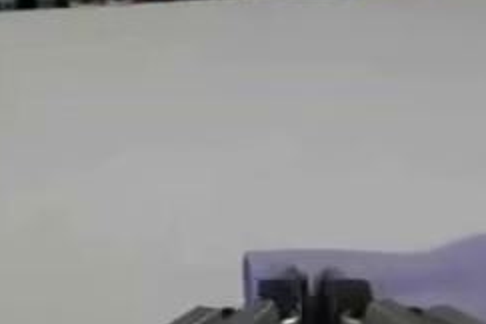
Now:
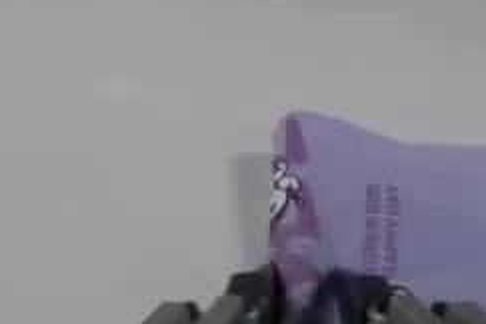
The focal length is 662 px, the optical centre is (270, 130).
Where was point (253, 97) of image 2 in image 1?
[260, 178]
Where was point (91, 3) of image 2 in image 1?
[52, 110]
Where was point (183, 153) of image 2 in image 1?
[217, 259]
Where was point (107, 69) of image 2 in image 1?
[99, 182]
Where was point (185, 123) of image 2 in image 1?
[204, 224]
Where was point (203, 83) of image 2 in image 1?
[204, 174]
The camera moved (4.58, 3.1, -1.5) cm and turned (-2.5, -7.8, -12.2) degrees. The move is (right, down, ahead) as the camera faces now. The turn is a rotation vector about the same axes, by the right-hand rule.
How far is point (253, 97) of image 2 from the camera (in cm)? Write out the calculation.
Match in image 1: (260, 178)
Lens distortion: small
With the camera's turn undone = (260, 178) rotated by (2.5, 7.8, 12.2) degrees = (343, 156)
Parallax in x = 343 - 253 = 90 px
Pixels from centre = 343 - 270 = 73 px
Depth = (focal length × move right - pixels from centre × move ahead) / parallax = (662 × 4.58 - 73 × (-1.5)) / 90 = (3031.96 - (-109.5)) / 90 = 3141.46 / 90 = 34.9 cm
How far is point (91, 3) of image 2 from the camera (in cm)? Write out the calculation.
Match in image 1: (52, 110)
Lens distortion: small
With the camera's turn undone = (52, 110) rotated by (2.5, 7.8, 12.2) degrees = (159, 47)
Parallax in x = 159 - 91 = 68 px
Pixels from centre = 159 - 270 = -111 px
Depth = (focal length × move right - pixels from centre × move ahead) / parallax = (662 × 4.58 - (-111) × (-1.5)) / 68 = (3031.96 - 166.5) / 68 = 2865.46 / 68 = 42.1 cm
